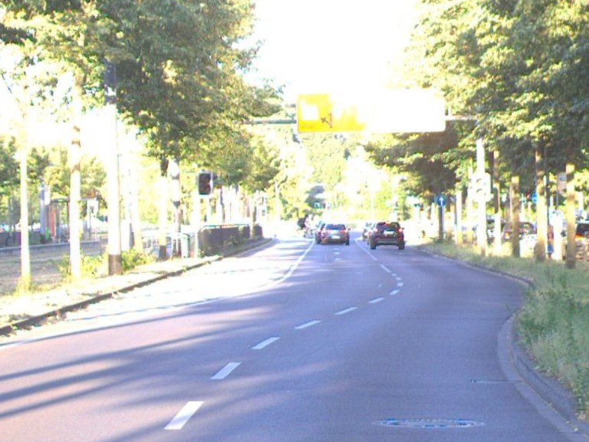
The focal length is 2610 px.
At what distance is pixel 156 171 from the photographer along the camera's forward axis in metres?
78.9

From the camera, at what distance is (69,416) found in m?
21.6

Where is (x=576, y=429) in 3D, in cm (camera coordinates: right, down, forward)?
(218, 160, 2016)

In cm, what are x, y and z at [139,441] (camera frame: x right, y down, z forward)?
(-113, 159, 1899)

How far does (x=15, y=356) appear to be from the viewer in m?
30.5

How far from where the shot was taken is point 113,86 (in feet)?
194

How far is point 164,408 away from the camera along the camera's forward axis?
22.5 metres

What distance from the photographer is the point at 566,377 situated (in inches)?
958

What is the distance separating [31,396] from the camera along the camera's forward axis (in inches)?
927

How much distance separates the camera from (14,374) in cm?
2742

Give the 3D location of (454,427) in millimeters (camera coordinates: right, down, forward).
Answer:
(1254, 1611, 20419)

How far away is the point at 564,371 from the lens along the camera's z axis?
25.0 m
